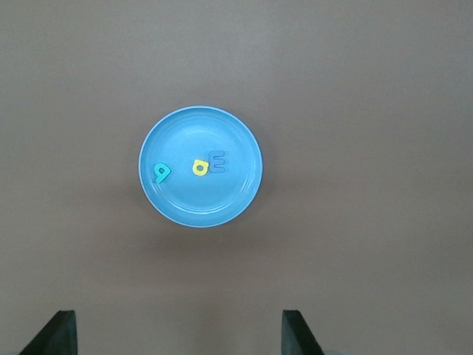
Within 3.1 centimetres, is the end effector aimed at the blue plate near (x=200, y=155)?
No.
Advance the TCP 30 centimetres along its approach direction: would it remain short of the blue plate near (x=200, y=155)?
Yes.
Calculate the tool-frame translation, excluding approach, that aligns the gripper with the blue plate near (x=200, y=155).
0.7 centimetres to the right, 7.6 centimetres up.
